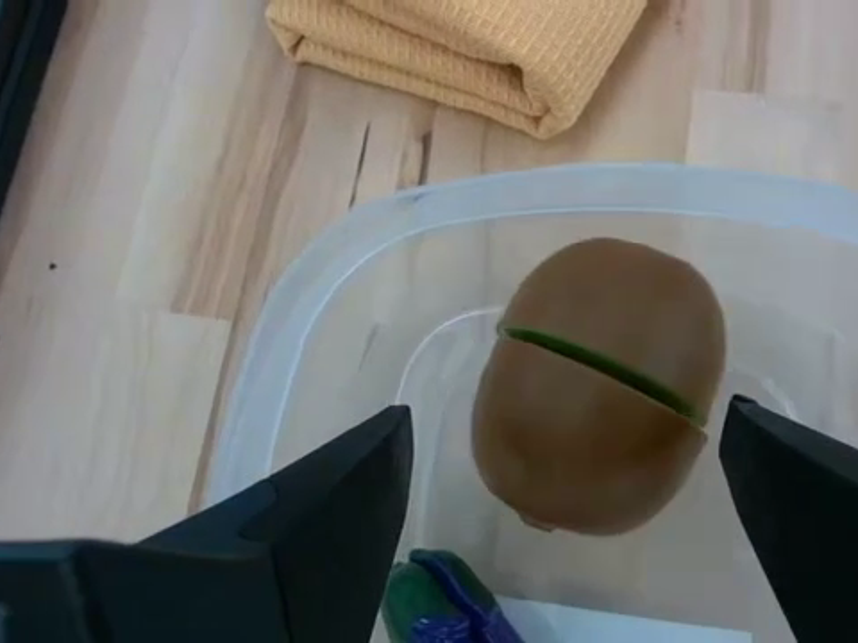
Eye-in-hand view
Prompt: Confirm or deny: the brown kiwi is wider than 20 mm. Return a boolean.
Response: True

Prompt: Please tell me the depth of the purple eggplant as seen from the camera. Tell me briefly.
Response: Roughly 131 mm from the viewpoint.

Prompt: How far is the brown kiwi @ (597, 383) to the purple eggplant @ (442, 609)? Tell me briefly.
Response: Around 66 mm, point to point.

